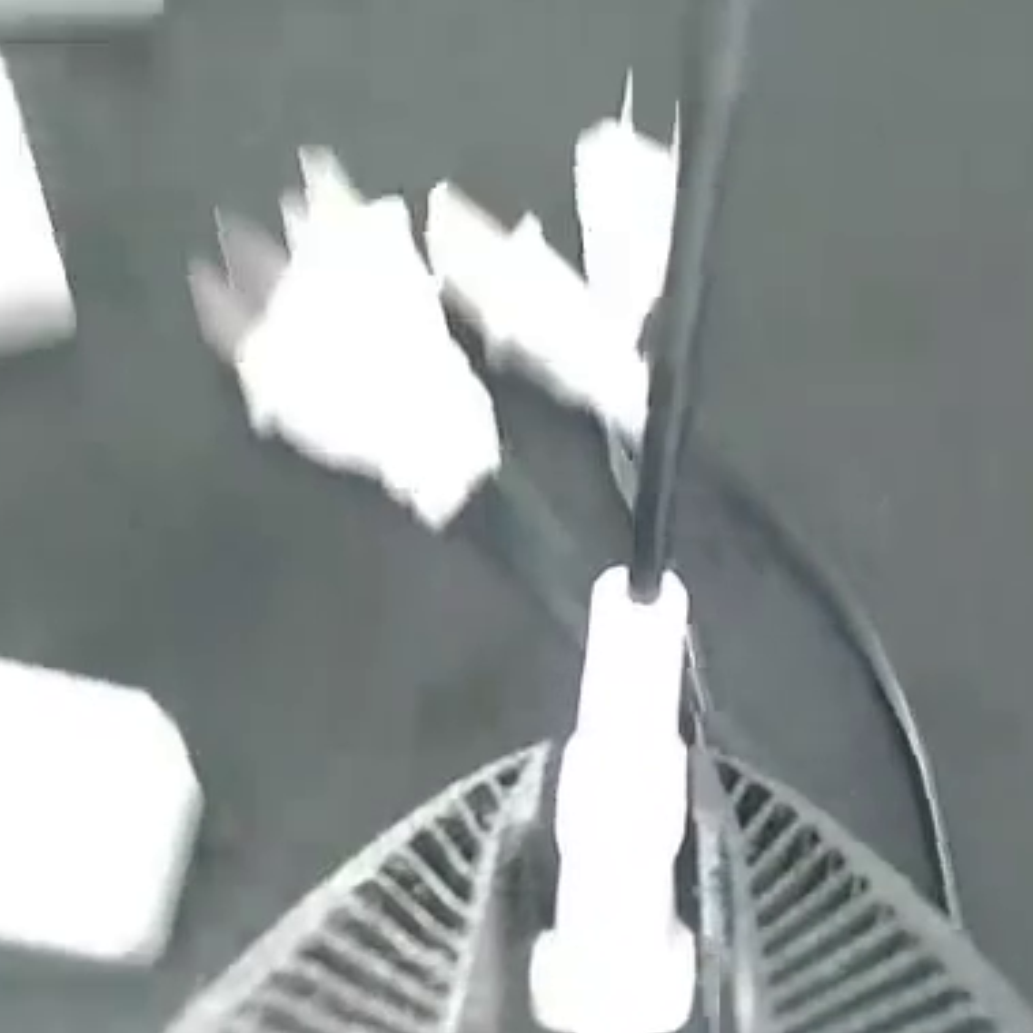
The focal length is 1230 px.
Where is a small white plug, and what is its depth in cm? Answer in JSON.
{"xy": [328, 325], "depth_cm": 22.5}
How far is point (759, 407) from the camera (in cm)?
25.5
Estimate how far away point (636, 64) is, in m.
0.272
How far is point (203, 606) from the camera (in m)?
0.210
